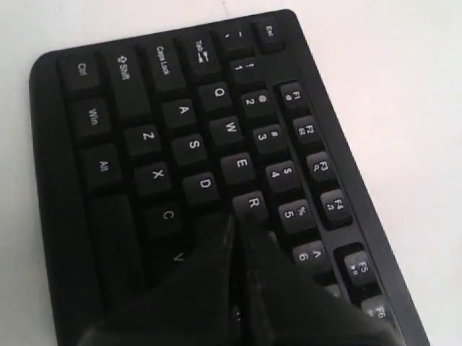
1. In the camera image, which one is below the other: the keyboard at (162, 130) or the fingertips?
The fingertips.
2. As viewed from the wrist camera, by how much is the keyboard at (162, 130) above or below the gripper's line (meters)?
0.028 m up.
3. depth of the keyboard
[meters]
Roughly 0.165 m.
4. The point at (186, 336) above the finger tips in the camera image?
No.
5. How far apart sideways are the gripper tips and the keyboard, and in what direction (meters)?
0.032 m to the left.
